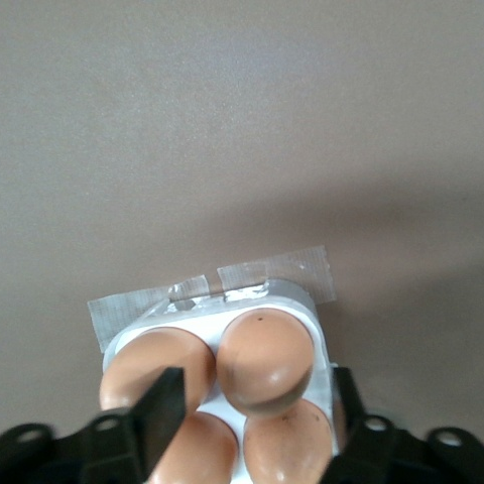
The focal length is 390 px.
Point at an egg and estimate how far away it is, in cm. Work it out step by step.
Location: (264, 357)
Edge pixels: (265, 309), (265, 415)
Size in the image = 415 - 309 = 106 px
Real size ≈ 4.3 cm
Distance = focal length * real size / size in the image = 390 * 4.3 / 106 = 15.8 cm
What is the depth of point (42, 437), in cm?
10.5
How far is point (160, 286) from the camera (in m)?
0.206
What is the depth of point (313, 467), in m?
0.161
